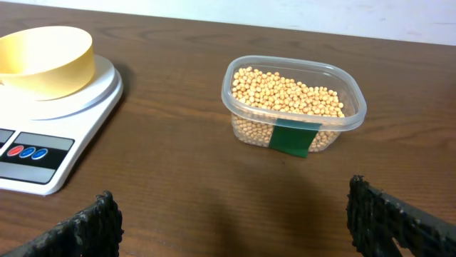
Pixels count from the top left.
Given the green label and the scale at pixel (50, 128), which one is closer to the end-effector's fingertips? the green label
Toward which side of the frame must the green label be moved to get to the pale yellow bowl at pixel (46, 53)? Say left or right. left
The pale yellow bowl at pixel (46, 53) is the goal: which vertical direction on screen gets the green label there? up
